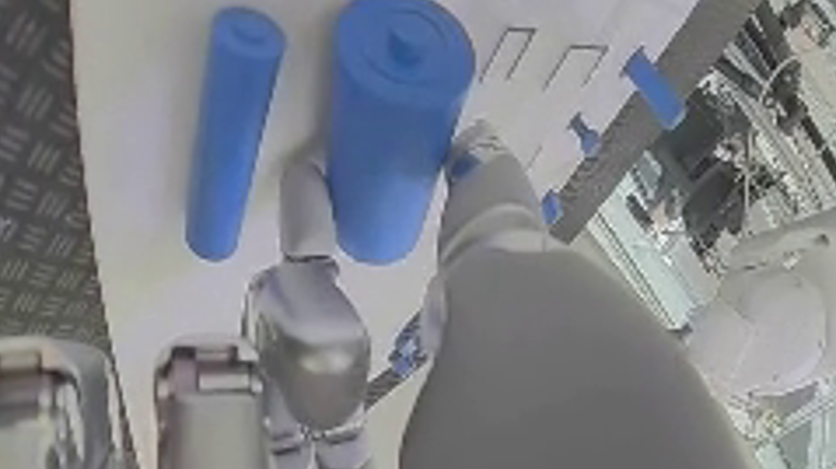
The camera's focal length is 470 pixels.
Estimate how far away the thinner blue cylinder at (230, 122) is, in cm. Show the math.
Real size: about 4.6 cm
Endpoints: (204, 255), (252, 12)
Size in the image = sqrt((252 - 204)^2 + (255 - 12)^2) = 248 px
Depth = focal length * real size / size in the image = 470 * 4.6 / 248 = 8.7 cm
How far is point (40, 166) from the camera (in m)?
0.078
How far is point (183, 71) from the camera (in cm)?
8.6
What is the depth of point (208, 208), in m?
0.097
